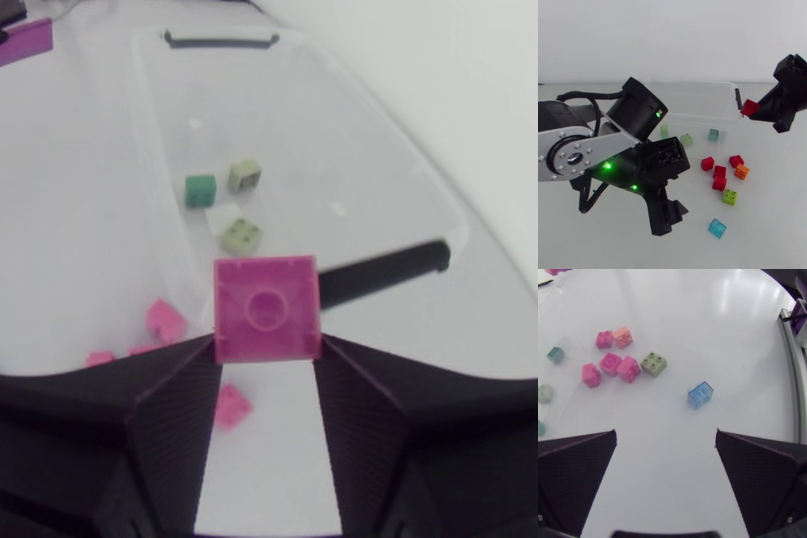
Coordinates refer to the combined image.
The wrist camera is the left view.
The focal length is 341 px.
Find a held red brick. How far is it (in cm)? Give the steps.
Location: (266, 305)
Opposite edges: (265, 257), (268, 361)
Size in the image = √((268 − 265)² + (361 − 257)²) = 104 px
Physical size ≈ 3.1 cm
Distance = focal length × physical size ÷ size in the image = 341 × 3.1 ÷ 104 = 10.2 cm
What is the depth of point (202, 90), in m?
0.329
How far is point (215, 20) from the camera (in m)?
0.678
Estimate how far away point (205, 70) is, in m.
0.310
